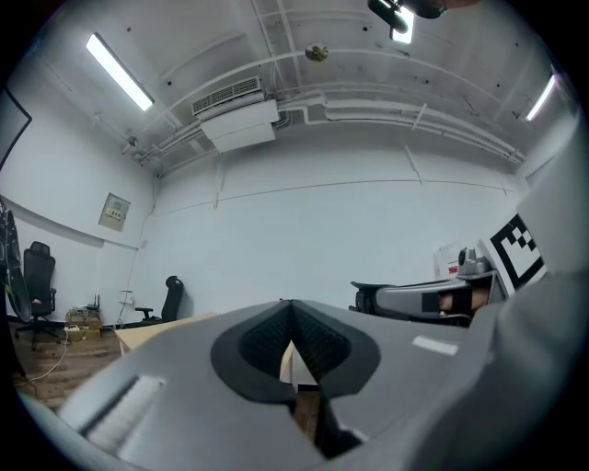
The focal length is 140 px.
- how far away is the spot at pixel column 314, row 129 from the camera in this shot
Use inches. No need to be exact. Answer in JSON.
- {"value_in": 75}
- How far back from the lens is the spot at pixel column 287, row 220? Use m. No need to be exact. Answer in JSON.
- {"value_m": 1.49}
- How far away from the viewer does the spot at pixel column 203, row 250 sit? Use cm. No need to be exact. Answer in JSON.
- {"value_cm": 158}
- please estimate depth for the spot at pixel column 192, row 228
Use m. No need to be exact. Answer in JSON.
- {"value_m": 1.71}
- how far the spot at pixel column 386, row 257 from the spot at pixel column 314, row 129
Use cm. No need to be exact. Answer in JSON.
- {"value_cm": 210}
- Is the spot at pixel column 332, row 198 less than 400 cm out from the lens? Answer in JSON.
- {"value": true}
